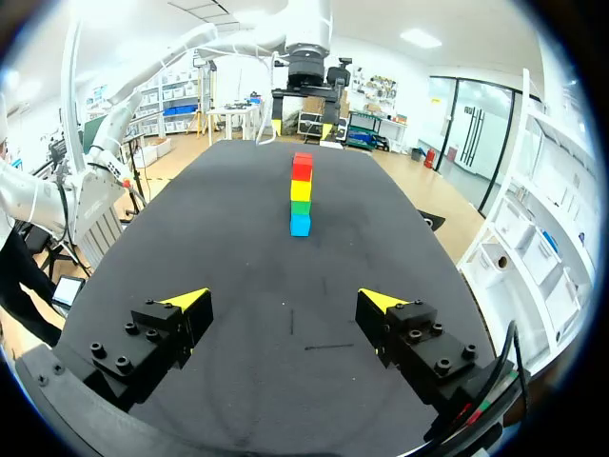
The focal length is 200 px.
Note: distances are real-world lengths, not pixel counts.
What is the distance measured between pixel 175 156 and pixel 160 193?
3162 millimetres

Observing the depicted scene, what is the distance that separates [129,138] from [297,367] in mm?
1703

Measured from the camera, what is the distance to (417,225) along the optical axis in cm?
40.0

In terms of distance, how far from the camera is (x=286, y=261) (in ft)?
0.979

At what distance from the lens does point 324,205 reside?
1.421ft

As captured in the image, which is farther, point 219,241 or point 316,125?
point 316,125

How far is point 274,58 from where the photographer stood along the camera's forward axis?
329mm

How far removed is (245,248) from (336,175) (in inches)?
14.77

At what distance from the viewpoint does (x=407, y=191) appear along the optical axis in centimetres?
234.1

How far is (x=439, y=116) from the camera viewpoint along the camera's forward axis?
3.058 metres

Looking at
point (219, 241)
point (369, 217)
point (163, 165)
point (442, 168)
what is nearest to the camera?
point (219, 241)

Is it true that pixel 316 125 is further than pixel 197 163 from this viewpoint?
Yes

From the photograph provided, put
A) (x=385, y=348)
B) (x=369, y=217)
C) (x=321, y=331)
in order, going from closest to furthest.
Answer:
(x=385, y=348), (x=321, y=331), (x=369, y=217)

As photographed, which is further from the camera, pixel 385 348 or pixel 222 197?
pixel 222 197

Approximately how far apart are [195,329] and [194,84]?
514.8 centimetres

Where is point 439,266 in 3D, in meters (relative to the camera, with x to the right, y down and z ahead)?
(0.277, 0.083, 0.299)

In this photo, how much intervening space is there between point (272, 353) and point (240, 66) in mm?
4810

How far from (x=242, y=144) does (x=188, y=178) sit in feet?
1.107

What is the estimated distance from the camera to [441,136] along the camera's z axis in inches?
125.29

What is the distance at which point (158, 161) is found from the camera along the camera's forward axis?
2748 mm

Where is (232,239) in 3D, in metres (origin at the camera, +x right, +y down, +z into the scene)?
(-0.099, 0.029, 0.327)

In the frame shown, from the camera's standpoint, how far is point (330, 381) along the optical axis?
16.0 centimetres

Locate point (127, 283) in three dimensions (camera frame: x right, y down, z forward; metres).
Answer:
(-0.252, 0.094, 0.220)
